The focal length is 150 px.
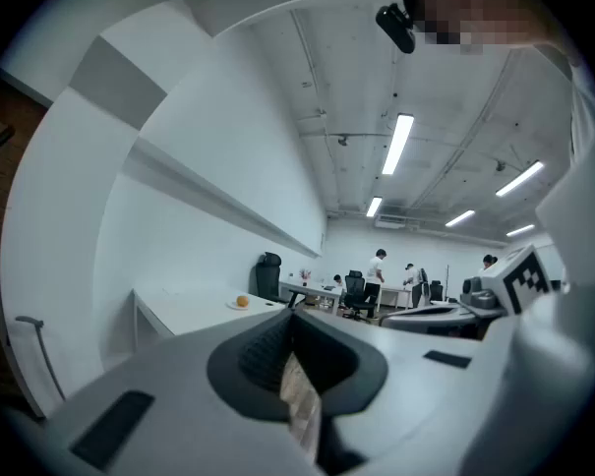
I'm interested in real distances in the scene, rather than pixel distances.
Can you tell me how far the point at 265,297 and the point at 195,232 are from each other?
1.054 metres

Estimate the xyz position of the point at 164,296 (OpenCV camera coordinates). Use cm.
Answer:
(-71.3, 31.8, 60.6)

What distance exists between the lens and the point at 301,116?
1723mm

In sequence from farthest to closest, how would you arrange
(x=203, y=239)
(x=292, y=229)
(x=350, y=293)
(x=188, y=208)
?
(x=350, y=293) > (x=292, y=229) > (x=203, y=239) > (x=188, y=208)

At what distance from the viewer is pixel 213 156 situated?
0.794 m

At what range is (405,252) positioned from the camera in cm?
449.7

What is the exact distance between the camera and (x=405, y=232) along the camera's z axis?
4.618 m

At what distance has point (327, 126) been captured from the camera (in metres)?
1.894

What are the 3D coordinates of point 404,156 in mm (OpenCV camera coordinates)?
(2022, -1522, 2245)

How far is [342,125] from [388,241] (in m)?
4.204

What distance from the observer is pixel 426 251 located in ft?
14.119

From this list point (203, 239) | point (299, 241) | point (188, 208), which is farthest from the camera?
point (299, 241)

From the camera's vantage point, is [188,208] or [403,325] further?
[188,208]

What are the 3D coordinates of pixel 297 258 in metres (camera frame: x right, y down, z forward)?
(0.000, 0.410, 2.982)

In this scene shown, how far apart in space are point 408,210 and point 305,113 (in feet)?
14.064

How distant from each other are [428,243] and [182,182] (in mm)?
6489

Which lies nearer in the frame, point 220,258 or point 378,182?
point 220,258

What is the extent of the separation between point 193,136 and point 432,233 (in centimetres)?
631.0

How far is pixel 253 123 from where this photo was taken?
42.05 inches

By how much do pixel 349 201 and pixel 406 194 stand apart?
1615 mm

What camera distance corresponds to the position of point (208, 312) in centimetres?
62.8

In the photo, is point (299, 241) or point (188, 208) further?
point (299, 241)

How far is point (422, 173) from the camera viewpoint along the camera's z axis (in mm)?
2500
